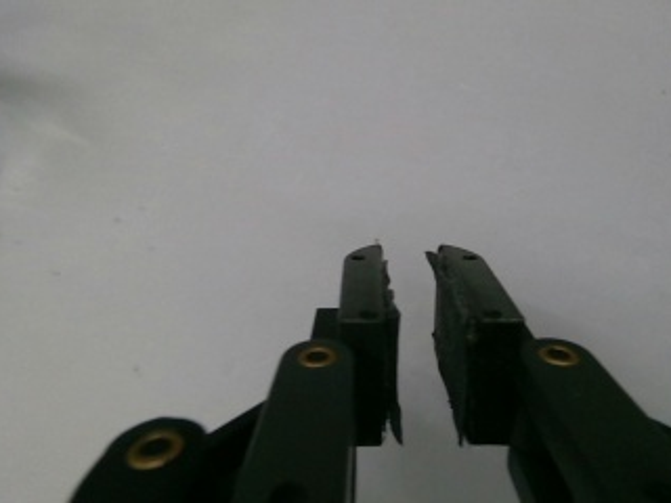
Looking at this photo, is the surface at <63, 386> or the surface at <112, 216> farther from where the picture was taken? Answer in a sentence.
Answer:
My answer is the surface at <112, 216>.
Looking at this photo, is the surface at <523, 28> or the surface at <428, 162> farther from where the picture was taken? Answer in a sentence.
Answer:
My answer is the surface at <523, 28>.
The surface at <225, 154> is how far from the camera? Answer in a sentence.
Answer:
The depth is 191 mm.
